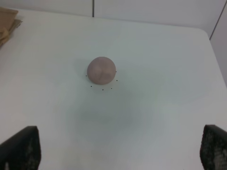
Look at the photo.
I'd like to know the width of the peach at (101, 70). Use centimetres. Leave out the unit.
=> 6.7
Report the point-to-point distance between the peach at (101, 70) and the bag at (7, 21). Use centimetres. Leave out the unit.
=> 30.4
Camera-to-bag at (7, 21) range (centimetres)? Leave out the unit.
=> 57.7
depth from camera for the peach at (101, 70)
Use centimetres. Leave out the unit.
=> 48.0
